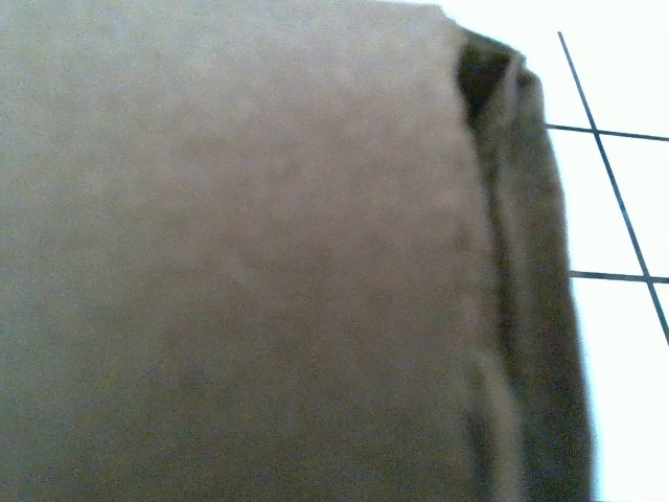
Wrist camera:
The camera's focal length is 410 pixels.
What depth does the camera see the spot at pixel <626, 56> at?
~29.3 cm.
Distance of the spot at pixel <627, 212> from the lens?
~22.8 cm.
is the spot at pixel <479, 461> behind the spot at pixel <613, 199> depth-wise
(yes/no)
No.
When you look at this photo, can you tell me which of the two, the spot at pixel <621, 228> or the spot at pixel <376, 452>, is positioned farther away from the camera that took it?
The spot at pixel <621, 228>.
